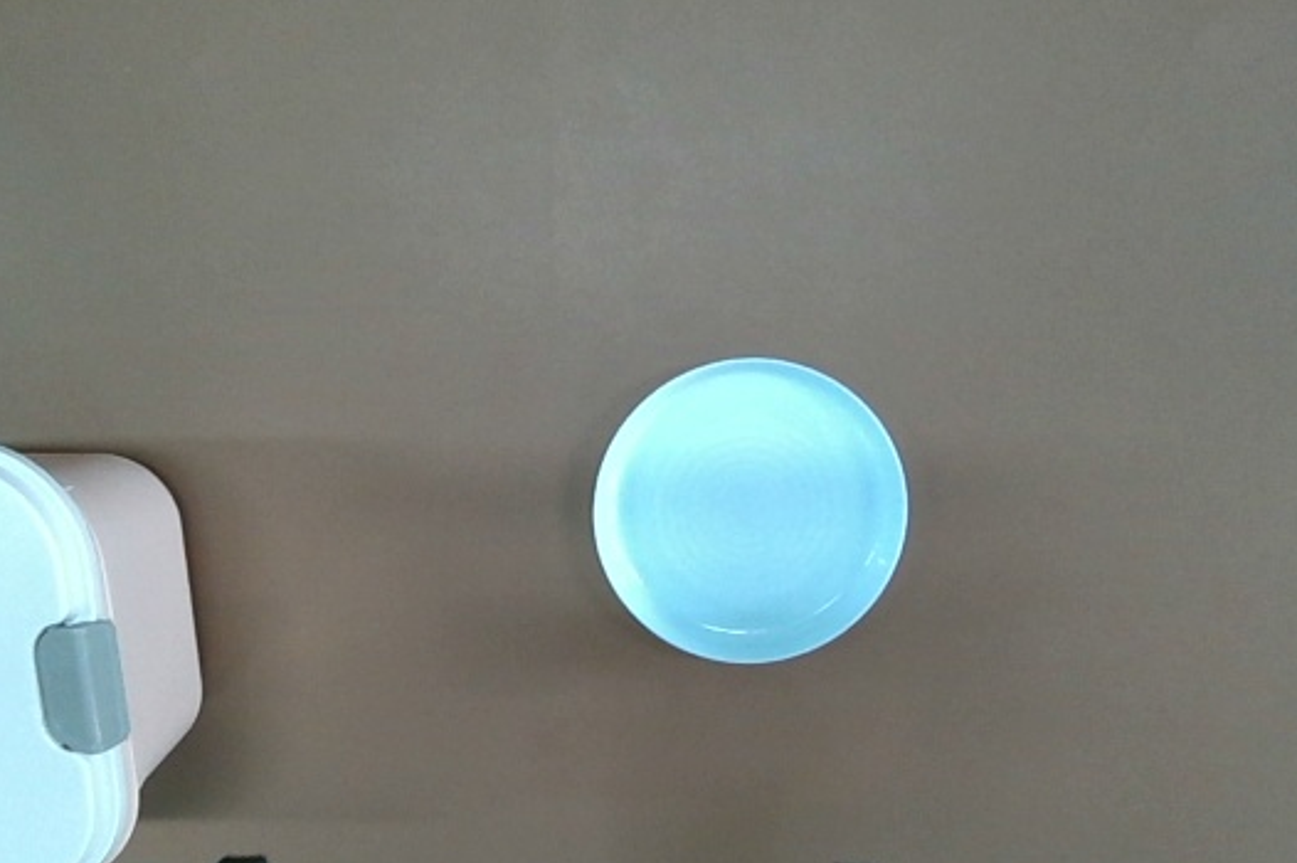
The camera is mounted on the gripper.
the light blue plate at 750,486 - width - 18.3 cm
